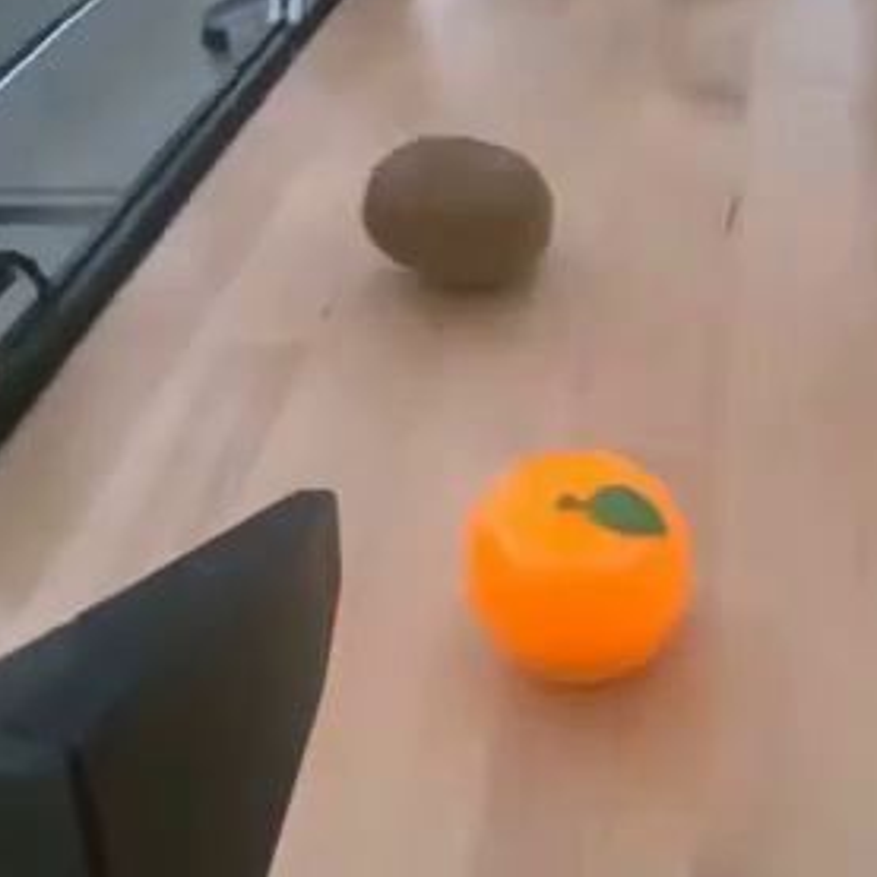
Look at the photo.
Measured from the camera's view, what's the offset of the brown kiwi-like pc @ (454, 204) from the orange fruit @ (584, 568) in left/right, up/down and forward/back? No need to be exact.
left by 4 cm, up by 10 cm, forward by 12 cm
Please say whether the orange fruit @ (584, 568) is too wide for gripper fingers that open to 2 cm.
yes
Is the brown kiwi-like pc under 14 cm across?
yes
